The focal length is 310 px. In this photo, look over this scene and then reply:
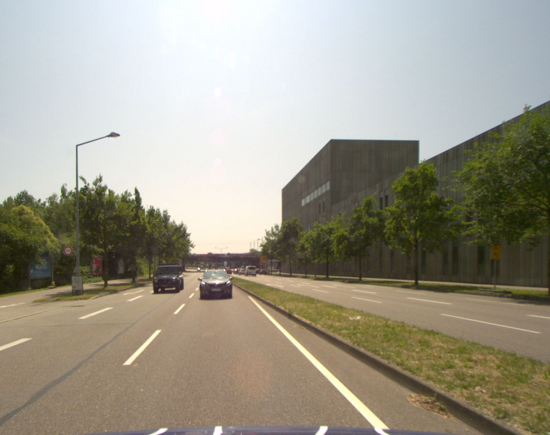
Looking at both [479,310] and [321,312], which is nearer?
[321,312]

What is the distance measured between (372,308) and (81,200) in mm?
20015

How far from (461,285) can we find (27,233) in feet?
118

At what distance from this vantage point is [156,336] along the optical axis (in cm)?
716

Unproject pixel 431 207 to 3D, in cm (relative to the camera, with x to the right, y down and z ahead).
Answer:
(1215, -46, 2860)

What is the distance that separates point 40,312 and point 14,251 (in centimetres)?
1370

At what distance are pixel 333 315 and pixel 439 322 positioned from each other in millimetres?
3014

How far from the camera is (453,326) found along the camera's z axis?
9.11 meters

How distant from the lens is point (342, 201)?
61009mm

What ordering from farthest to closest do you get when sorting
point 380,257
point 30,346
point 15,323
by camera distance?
point 380,257
point 15,323
point 30,346

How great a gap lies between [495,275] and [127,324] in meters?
31.7

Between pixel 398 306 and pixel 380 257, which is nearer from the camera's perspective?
pixel 398 306

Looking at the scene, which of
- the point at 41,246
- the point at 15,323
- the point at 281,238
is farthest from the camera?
the point at 281,238

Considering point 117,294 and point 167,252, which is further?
point 167,252

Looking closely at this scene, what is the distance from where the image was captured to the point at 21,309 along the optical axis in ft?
39.0

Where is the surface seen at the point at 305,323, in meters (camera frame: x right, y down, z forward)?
(0.73, 2.75, 8.01)

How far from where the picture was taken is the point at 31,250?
74.9ft

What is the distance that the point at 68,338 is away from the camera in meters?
6.71

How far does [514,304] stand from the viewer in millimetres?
16420

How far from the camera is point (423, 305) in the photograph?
14.1 meters

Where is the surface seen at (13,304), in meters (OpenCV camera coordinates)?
(-13.71, 4.36, 13.59)

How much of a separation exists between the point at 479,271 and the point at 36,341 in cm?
3492

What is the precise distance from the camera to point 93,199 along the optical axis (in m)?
21.0
